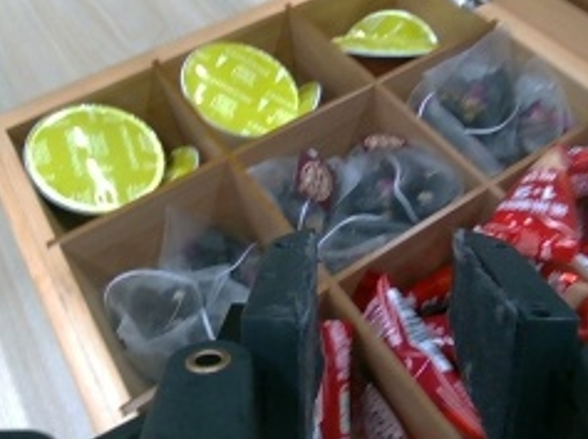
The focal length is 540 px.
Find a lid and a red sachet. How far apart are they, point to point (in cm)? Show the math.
Lid: pixel (93, 155), depth ~ 22.0 cm
Red sachet: pixel (534, 224), depth ~ 16.2 cm
Gap in the image plane ~ 16.2 cm
Depth gap = 22.0 - 16.2 = 5.8 cm
Straight-line distance = sqrt(gap in the image plane**2 + depth gap**2) = sqrt(16.2**2 + 5.8**2) = 17.2 cm
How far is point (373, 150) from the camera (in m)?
0.209
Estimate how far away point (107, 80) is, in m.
0.233
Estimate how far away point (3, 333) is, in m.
0.249
